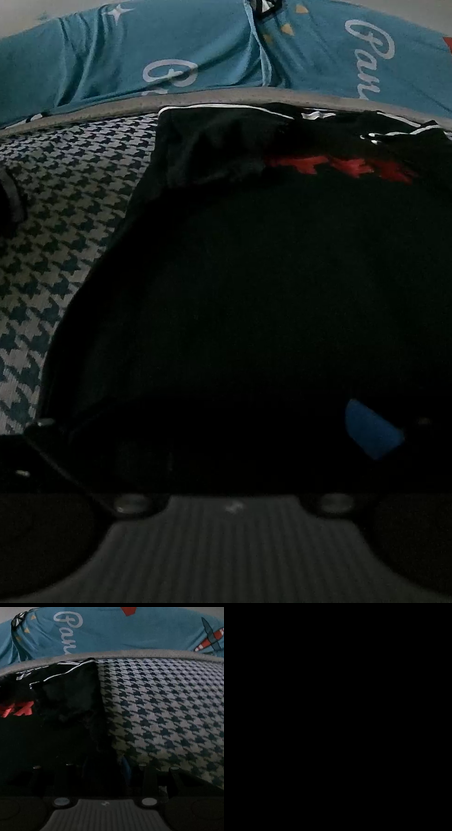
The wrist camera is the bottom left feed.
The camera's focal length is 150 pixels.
Find the distance between the spot at 174,742 and the spot at 100,631. Report lengths in meters. Return JSON. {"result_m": 0.332}
Depth to the shirt at 24,744, please. Report lengths in meters. Return JSON. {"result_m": 0.174}
In terms of depth, which comes first from the camera: the spot at 100,631 or the spot at 186,716? Return JSON. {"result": "spot at 186,716"}
Which is the more faraway one, the spot at 156,747 or the teal printed sheet at 124,634? Return JSON. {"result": "teal printed sheet at 124,634"}
At what distance from the camera does the spot at 171,687 appear? Report lengths in meters. Return JSON. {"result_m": 0.261}
